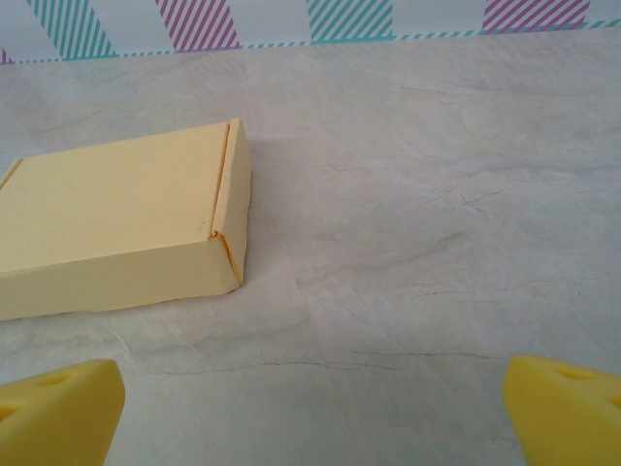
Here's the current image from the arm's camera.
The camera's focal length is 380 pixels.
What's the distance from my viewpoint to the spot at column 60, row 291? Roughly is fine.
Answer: approximately 19 centimeters
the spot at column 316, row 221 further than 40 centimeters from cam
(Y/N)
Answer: N
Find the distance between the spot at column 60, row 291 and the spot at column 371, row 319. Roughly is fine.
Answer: approximately 16 centimeters
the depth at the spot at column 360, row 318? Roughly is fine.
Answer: approximately 18 centimeters
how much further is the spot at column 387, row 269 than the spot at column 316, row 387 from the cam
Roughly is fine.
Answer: approximately 3 centimeters
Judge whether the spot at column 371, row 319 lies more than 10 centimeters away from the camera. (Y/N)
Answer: Y
